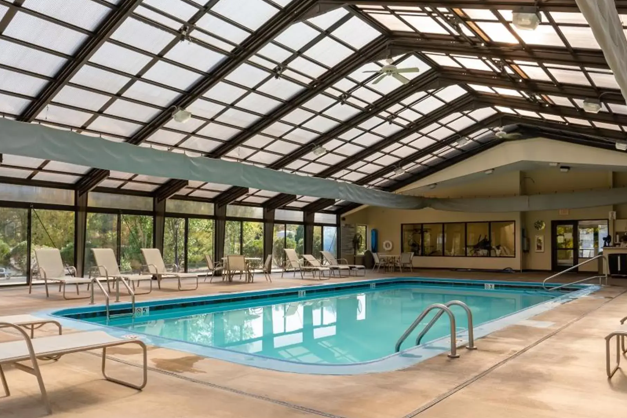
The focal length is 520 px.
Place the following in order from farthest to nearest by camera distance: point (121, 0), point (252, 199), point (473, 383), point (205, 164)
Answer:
point (252, 199)
point (205, 164)
point (121, 0)
point (473, 383)

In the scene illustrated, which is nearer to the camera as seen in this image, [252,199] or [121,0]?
[121,0]

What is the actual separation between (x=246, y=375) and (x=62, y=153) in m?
5.54

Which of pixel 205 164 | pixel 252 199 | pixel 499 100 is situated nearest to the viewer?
pixel 205 164

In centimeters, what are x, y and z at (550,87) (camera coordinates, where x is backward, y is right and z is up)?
(-973, 458, 234)

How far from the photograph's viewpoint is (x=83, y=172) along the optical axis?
13.3 meters

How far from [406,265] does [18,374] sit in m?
17.4

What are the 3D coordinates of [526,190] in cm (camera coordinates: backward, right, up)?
(-1903, 804, 69)

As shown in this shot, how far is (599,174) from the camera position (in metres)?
17.5

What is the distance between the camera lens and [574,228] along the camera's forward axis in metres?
18.2

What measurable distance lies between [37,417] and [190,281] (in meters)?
11.3

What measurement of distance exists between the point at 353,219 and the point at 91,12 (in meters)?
15.7

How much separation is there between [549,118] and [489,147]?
513 centimetres

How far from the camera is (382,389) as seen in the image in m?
3.69

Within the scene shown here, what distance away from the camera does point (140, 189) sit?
14.7m

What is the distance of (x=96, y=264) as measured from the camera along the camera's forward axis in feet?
36.3

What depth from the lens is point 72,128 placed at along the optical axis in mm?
11146

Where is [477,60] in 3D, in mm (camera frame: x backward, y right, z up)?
(-9635, 3121, 2816)

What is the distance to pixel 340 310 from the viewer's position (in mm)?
11021

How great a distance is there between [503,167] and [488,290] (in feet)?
14.8

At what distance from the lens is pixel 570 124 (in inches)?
490

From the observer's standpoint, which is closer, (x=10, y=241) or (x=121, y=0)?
(x=121, y=0)

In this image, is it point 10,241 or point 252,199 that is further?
point 252,199
